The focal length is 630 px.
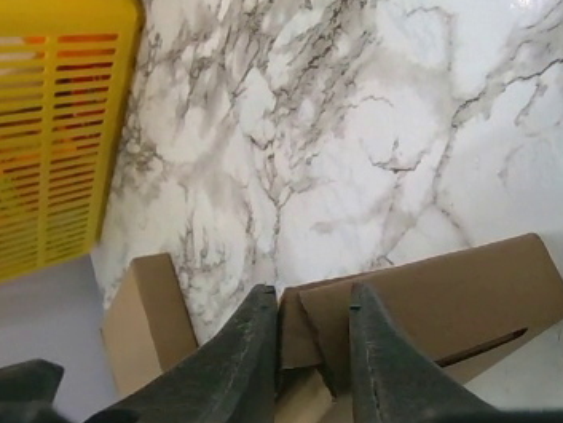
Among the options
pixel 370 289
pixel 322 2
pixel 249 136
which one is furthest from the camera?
pixel 249 136

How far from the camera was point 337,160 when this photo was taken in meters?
0.272

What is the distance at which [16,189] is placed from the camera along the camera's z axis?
0.564 meters

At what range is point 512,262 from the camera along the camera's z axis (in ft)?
0.565

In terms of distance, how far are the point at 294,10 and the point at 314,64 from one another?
0.028 meters

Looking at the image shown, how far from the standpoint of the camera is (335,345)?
0.470 feet

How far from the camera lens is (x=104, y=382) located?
31.38 inches

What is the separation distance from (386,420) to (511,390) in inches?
5.90

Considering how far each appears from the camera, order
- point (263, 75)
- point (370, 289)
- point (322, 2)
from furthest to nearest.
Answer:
point (263, 75), point (322, 2), point (370, 289)

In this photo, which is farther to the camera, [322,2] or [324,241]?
[324,241]

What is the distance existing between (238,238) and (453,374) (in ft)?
0.748

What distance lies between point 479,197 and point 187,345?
0.334m

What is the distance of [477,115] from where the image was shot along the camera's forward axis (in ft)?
0.642

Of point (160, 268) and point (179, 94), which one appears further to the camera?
point (160, 268)

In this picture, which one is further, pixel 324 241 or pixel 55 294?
pixel 55 294

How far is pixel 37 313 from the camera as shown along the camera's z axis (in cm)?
79.1

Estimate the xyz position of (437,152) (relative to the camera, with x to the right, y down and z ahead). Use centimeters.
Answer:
(5.5, -2.1, 21.5)

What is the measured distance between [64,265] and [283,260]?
557mm

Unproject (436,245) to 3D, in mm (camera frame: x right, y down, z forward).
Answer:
(56, 12, 224)

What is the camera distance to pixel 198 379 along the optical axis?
9.2 centimetres

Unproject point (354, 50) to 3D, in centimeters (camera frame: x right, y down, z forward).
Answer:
(2.9, -6.4, 24.8)

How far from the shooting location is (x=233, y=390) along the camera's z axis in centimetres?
9.0

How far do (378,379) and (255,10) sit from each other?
258mm
